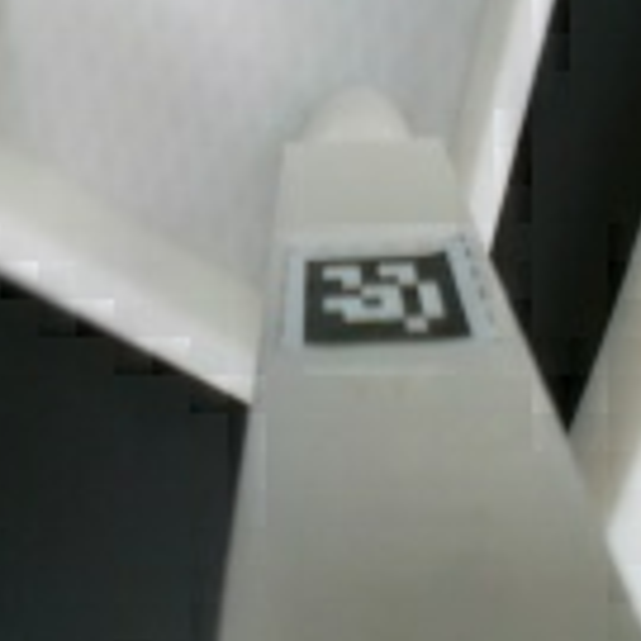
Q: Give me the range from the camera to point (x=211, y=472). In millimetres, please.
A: about 195 millimetres
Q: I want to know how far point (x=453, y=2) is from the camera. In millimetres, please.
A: about 173 millimetres
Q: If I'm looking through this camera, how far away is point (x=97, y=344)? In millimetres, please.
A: about 189 millimetres
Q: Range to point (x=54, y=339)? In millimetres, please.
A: about 189 millimetres
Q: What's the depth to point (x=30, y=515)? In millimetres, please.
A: about 197 millimetres
